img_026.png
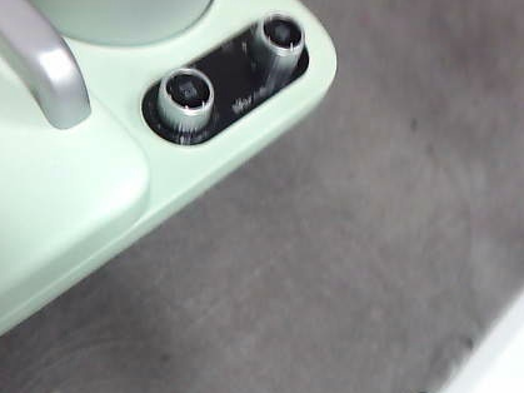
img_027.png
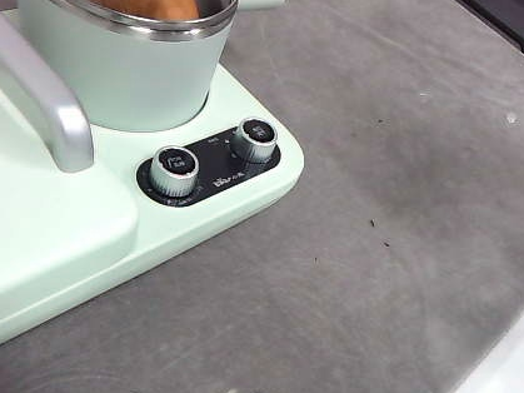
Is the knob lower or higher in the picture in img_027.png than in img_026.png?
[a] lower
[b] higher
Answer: a
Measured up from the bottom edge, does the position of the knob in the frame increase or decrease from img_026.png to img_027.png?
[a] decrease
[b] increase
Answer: a
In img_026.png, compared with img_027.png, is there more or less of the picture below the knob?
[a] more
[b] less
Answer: a
